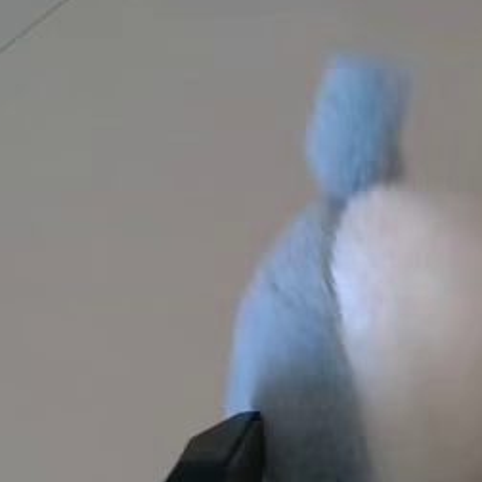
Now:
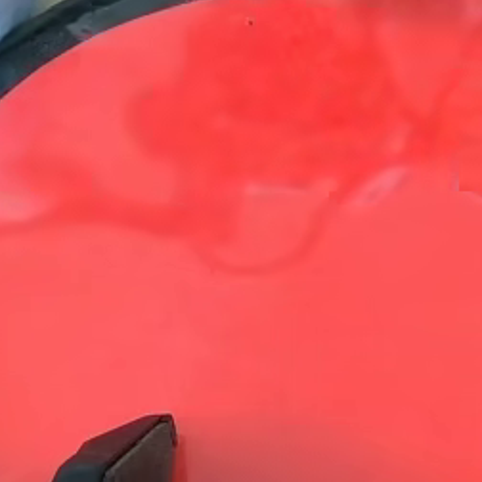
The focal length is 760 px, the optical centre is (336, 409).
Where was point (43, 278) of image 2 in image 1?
out of view
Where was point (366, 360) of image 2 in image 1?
out of view
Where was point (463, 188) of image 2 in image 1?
out of view
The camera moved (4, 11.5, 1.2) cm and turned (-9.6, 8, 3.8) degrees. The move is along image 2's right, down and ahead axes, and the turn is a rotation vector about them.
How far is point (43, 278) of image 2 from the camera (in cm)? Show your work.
Match in image 1: out of view, so can't triangulate
Estimated depth ≈ 14.6 cm
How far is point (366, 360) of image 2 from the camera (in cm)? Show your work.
Match in image 1: out of view, so can't triangulate
Estimated depth ≈ 13.2 cm
